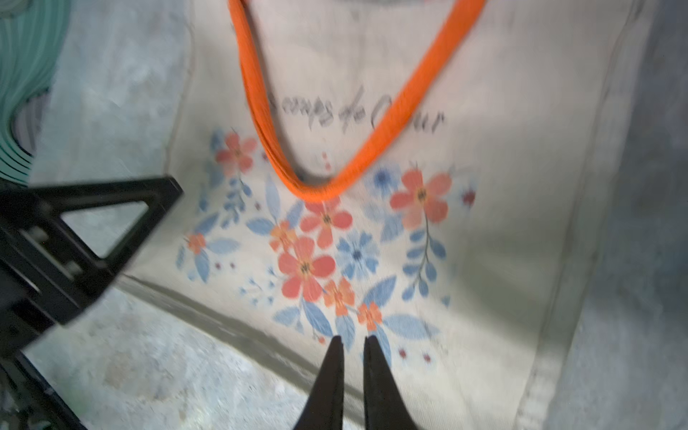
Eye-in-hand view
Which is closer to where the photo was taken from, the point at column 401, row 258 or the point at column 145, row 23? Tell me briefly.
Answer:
The point at column 401, row 258 is nearer.
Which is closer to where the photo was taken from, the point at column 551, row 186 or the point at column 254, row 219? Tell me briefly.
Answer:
The point at column 551, row 186 is nearer.
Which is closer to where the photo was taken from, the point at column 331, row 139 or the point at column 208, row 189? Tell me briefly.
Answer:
The point at column 331, row 139 is nearer.
